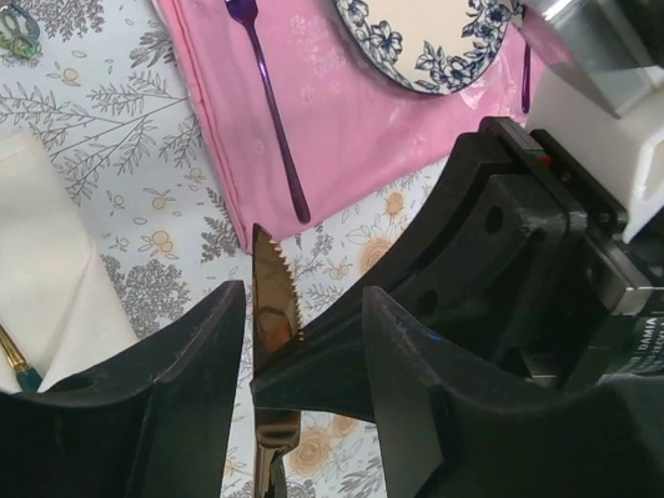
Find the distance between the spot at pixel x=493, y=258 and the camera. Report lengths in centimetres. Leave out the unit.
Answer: 13
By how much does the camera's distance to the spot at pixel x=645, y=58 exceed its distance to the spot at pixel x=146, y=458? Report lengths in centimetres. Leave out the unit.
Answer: 5
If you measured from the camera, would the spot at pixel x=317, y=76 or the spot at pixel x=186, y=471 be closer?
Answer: spot at pixel x=186, y=471
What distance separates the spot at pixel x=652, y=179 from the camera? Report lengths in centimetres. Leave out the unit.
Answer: 12
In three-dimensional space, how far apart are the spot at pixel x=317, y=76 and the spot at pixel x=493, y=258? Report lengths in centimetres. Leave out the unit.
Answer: 29
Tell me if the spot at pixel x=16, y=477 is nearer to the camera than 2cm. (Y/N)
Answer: N
